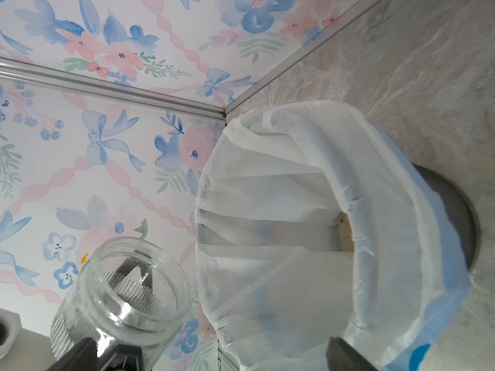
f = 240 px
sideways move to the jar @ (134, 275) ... Left: 2 in
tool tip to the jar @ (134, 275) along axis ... 3 in
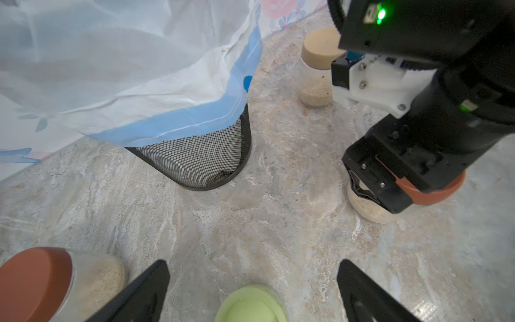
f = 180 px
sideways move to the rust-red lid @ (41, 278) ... Left: 9 in
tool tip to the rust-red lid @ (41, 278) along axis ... 2 in
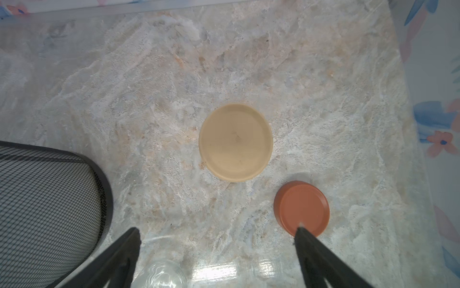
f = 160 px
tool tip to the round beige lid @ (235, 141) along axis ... 4 in
